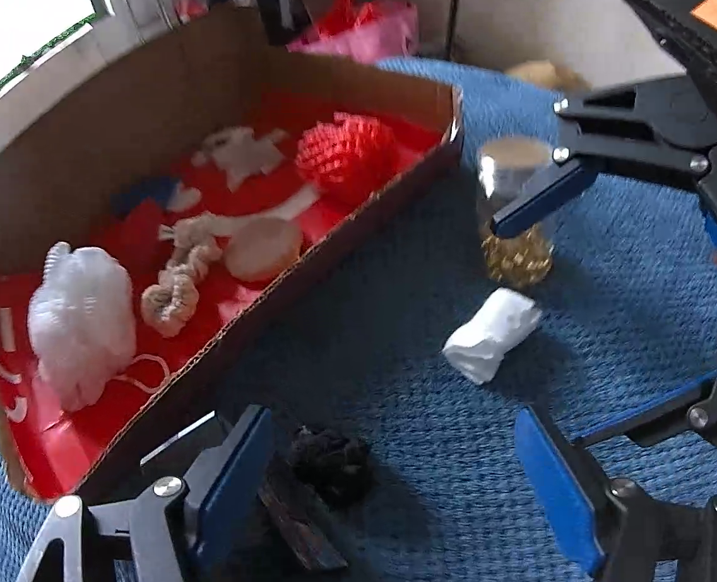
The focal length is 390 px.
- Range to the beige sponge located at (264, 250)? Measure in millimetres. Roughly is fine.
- 247 mm
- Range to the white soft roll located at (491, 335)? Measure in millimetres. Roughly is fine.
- 177 mm
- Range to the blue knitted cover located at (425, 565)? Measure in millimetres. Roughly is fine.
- 137 mm
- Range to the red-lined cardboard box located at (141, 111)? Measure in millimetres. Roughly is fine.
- 308 mm
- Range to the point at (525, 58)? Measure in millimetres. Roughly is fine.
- 851 mm
